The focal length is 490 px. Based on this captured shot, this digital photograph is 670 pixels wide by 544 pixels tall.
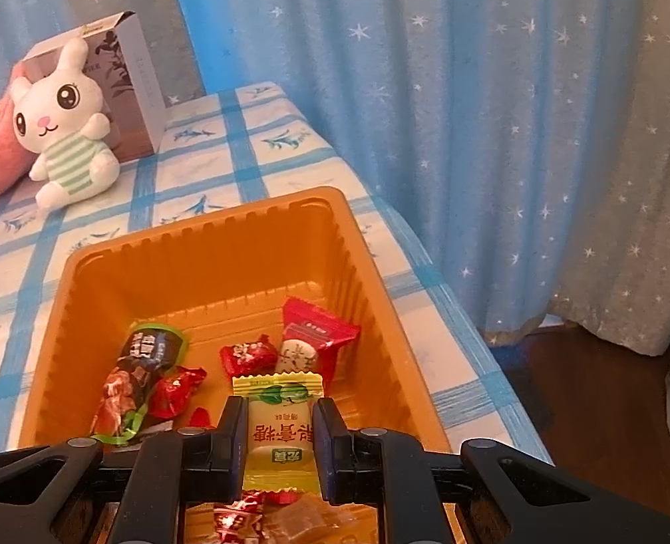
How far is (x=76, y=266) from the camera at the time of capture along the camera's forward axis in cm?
34.0

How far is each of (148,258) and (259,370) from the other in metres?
0.126

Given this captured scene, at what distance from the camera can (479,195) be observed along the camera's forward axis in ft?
3.120

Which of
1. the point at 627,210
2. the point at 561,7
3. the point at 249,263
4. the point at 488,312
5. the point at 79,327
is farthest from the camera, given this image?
the point at 488,312

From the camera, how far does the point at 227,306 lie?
38.2 cm

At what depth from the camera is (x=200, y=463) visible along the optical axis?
0.090 meters

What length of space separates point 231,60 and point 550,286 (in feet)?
2.896

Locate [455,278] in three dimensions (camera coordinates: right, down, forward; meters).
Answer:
(0.266, 0.013, 1.079)

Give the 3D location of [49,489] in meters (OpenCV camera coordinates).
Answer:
(-0.044, 0.035, 0.064)

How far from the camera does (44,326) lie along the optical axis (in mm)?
389

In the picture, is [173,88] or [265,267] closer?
[265,267]

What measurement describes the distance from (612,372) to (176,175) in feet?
3.835

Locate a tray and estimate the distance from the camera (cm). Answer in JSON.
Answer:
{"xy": [215, 224], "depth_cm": 36.1}

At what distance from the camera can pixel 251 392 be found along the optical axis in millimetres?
148

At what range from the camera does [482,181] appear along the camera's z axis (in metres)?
0.933

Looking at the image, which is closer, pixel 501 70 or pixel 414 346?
pixel 414 346

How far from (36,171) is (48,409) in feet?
1.291

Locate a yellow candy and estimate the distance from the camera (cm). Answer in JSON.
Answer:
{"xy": [279, 433], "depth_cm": 13.6}

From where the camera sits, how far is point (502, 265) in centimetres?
108.0
